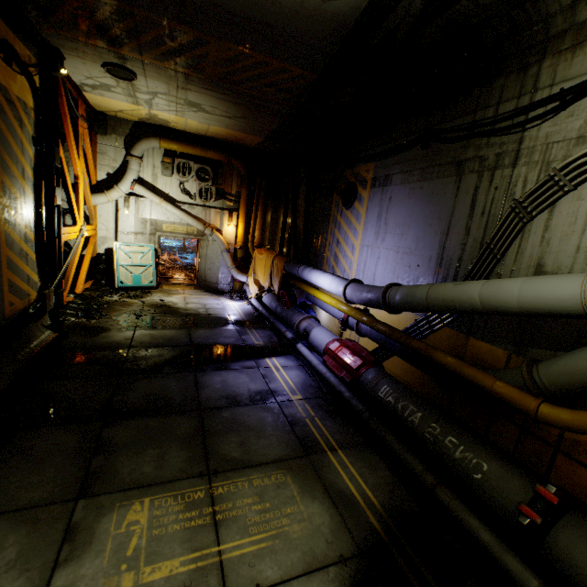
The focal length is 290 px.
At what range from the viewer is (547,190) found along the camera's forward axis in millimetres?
4320

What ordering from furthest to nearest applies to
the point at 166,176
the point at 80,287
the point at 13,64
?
the point at 166,176 > the point at 80,287 > the point at 13,64

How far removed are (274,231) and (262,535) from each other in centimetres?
1399

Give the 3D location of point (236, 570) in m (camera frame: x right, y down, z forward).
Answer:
(-0.58, 2.79, 2.96)

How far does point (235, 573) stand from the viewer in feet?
9.61

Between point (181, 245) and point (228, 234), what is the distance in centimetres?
2269

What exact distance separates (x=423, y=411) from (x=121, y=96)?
1292 centimetres

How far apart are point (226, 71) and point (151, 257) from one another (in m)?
8.64

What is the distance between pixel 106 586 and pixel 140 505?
2.66 feet

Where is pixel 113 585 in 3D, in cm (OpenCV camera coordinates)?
(-166, 269, 271)

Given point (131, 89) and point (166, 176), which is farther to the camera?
point (166, 176)

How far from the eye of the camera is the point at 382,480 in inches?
171

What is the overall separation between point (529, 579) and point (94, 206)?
628 inches

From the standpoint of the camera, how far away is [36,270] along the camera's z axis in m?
7.20

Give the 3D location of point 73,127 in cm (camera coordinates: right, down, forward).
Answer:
(-740, -561, 989)

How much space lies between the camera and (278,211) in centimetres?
1556

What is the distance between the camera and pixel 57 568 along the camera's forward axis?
109 inches

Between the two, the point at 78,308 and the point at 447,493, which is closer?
the point at 447,493

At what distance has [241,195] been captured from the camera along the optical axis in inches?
565

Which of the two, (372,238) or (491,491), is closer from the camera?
(491,491)

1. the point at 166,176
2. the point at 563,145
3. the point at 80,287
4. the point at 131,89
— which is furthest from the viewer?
the point at 166,176

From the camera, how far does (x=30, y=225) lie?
22.4 feet

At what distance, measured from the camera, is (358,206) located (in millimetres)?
8836
